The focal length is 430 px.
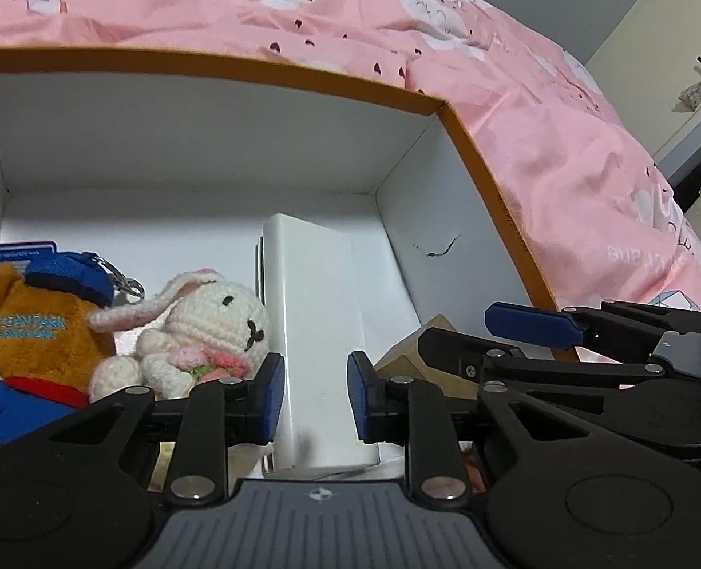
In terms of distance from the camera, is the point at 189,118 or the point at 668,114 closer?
the point at 189,118

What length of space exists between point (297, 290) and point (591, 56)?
108.07 inches

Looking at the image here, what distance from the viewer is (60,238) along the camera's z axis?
0.217 m

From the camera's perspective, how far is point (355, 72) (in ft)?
1.226

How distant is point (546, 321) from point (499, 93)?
34.6 centimetres

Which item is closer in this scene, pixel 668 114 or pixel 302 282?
pixel 302 282

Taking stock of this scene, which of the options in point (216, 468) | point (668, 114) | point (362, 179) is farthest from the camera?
point (668, 114)

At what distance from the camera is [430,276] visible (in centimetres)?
30.8

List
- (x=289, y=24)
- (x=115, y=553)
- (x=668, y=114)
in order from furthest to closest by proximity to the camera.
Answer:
(x=668, y=114)
(x=289, y=24)
(x=115, y=553)

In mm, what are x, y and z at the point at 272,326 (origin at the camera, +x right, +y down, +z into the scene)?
(-43, 24, 234)

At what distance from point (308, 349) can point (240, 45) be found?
26.2 centimetres

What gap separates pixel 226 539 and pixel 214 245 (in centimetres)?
23.8

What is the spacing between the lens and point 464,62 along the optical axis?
0.652 m

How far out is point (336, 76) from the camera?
0.229 m

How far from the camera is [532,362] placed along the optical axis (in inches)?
5.58

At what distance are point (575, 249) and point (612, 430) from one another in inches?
11.50

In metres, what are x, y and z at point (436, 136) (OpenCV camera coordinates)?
(0.063, -0.104, 0.288)

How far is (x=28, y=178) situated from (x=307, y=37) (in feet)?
0.945

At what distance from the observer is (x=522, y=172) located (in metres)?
0.378

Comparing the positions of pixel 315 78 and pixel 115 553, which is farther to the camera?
pixel 315 78

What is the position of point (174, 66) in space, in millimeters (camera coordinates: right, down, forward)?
(-89, -111, 185)

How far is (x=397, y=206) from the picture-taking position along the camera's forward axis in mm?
334

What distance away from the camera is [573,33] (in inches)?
75.72
